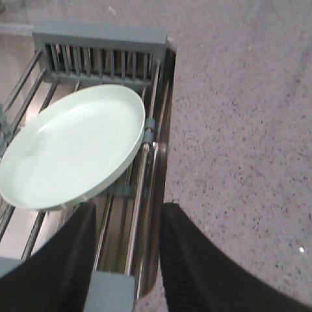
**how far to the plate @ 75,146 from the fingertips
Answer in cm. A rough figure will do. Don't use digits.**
twenty-seven centimetres

